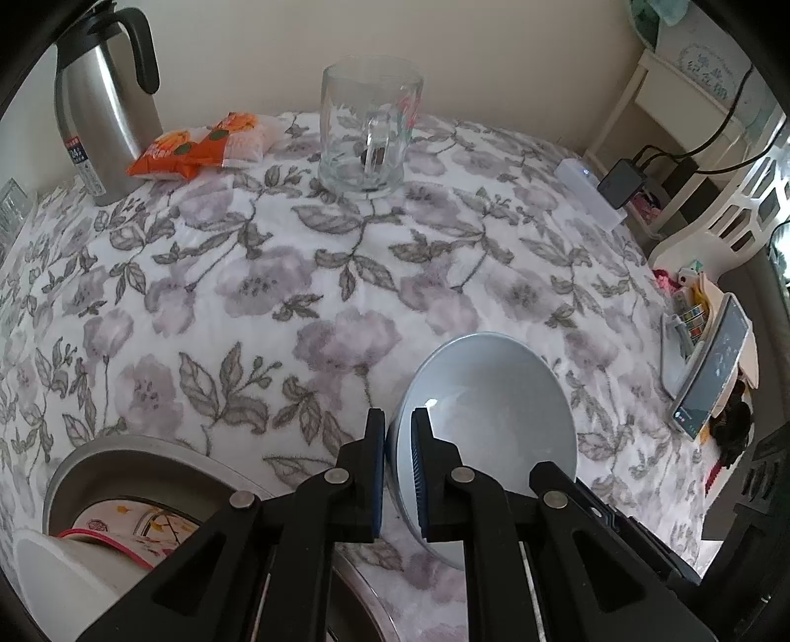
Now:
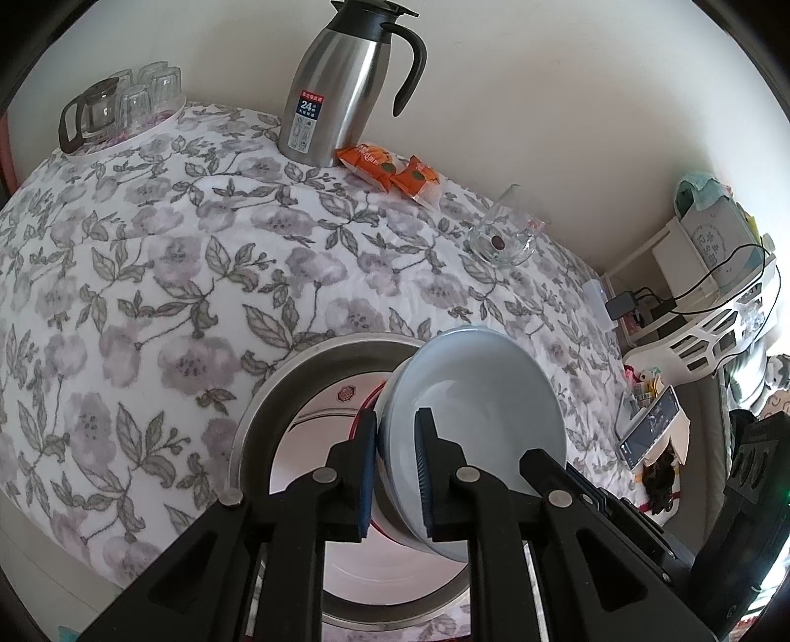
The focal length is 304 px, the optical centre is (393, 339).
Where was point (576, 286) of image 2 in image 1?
[545, 175]
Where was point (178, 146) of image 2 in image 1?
[28, 255]
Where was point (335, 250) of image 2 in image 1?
[124, 299]
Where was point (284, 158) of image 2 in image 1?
[97, 209]
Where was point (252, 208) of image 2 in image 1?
[62, 293]
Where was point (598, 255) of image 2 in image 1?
[569, 132]
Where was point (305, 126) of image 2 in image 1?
[87, 170]
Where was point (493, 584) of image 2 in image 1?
on the gripper
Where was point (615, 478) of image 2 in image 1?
[671, 465]
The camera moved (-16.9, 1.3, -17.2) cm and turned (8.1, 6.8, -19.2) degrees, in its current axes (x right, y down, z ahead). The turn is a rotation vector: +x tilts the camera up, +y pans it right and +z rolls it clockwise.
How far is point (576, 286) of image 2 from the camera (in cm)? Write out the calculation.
Same point in image 1: (545, 175)
Lens distortion: too large to triangulate
Estimated depth ≈ 55.4 cm
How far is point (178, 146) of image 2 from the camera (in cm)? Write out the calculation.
Same point in image 1: (28, 255)
Lens distortion: too large to triangulate
Estimated depth ≈ 30.8 cm
